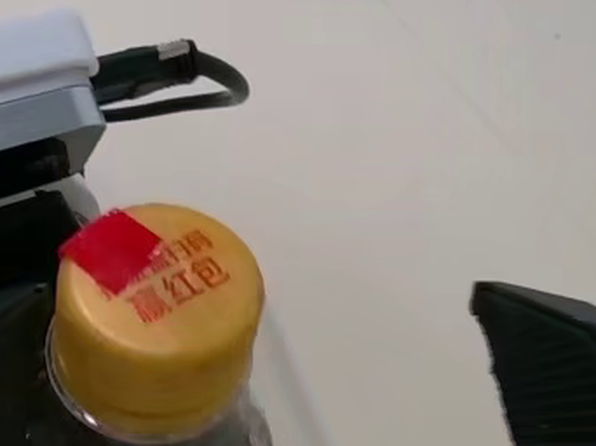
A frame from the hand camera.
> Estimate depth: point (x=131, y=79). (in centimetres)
~17.7 cm
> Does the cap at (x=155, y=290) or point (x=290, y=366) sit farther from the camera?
point (x=290, y=366)
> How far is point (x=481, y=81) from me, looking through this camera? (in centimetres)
~50.5 cm
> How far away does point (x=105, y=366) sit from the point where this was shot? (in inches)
~3.3 in
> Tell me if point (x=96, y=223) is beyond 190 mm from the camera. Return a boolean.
false
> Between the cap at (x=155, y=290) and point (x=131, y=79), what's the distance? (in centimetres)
~10.2 cm
